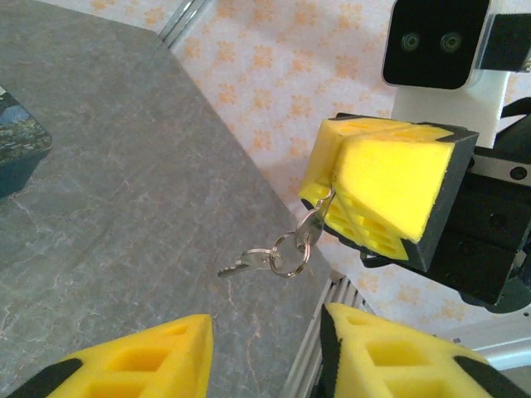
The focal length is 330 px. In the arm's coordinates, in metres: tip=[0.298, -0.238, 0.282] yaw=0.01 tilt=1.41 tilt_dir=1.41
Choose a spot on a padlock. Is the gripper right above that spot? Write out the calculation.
Padlock: pixel (314, 220)
Spot straight below the gripper: below the image
Offset right in the image ≈ -0.001 m
Offset up in the image ≈ 0.025 m
Image right, in the arm's axes = (cos(yaw), sin(yaw)) = (cos(0.01), sin(0.01)) = (1.000, 0.010)
Image up, in the arm's axes = (-sin(yaw), cos(yaw)) = (-0.010, 1.000)
Move = offset right × image right + offset up × image up = -0.001 × (1.000, 0.010) + 0.025 × (-0.010, 1.000) = (-0.001, 0.025) m
Goal = tip + move = (0.298, -0.238) + (-0.001, 0.025) = (0.297, -0.213) m
Distance to move = √((-0.001)² + 0.025²) = 0.025 m
Lined up (within 0.02 m)? 0.025 ≥ 0.02, so no
